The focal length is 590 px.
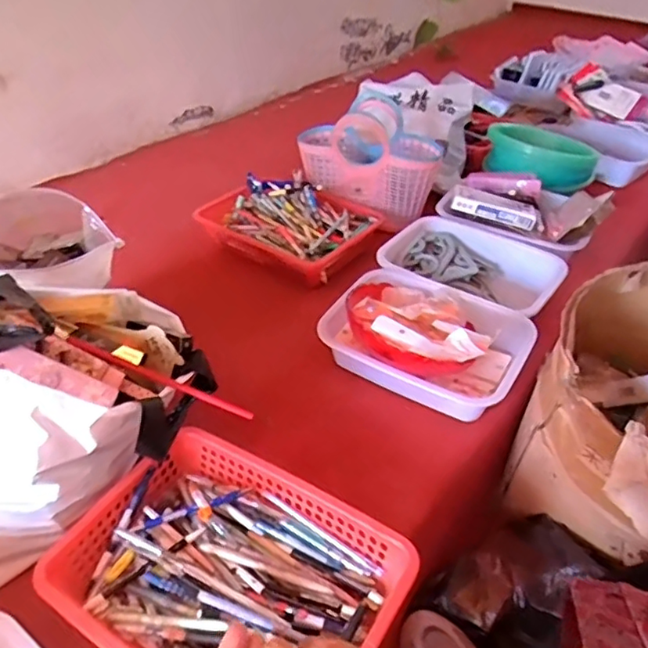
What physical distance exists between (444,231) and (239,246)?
0.391 metres

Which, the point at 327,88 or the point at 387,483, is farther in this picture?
the point at 327,88

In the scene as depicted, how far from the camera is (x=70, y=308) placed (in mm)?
676

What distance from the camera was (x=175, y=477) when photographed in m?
0.709

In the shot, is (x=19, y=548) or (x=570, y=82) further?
(x=570, y=82)

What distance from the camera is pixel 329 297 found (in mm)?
1057

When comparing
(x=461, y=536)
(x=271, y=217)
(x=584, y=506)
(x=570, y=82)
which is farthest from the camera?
(x=570, y=82)

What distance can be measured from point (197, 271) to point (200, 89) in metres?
0.876

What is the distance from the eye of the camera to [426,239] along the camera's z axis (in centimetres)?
110.7

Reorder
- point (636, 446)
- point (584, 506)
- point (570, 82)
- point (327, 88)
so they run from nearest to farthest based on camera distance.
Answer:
point (636, 446)
point (584, 506)
point (570, 82)
point (327, 88)

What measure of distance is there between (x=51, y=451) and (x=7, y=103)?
104.7cm

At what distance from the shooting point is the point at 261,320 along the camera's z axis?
1.074 metres

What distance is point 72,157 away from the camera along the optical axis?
1453mm

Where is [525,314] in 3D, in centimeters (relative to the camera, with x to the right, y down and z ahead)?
(30.4, -1.5, 88.4)

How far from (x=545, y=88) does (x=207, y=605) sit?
1723mm

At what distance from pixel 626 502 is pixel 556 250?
562mm

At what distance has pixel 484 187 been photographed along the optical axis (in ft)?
3.934

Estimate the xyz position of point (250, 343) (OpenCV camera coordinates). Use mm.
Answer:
(-134, 36, 1070)

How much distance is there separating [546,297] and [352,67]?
1.540m

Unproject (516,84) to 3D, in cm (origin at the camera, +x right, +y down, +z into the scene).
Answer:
(59.2, -73.7, 180.6)

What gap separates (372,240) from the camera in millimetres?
1261

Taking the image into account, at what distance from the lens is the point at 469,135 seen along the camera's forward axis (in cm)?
147.0
